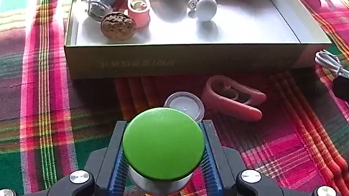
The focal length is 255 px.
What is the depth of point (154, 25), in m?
0.25
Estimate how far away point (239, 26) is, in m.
0.27
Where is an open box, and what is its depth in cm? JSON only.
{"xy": [188, 59], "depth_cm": 19.3}
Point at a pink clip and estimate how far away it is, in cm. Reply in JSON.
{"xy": [235, 97], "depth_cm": 18.6}
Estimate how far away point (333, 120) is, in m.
0.20
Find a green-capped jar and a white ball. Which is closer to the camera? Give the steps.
Green-capped jar: at (162, 145), depth: about 9.8 cm
White ball: at (205, 8), depth: about 24.6 cm
Compare the depths: 9.8 < 24.6
Closer to the camera: green-capped jar
